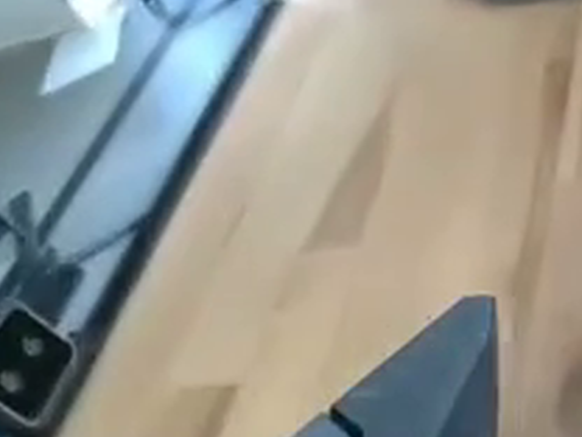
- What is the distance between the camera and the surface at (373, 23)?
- Approximately 547 mm.
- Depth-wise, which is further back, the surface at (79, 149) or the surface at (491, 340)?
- The surface at (79, 149).
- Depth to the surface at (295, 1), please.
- Approximately 621 mm.
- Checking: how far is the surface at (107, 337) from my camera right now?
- Approximately 469 mm.
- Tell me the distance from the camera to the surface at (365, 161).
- Approximately 457 mm.
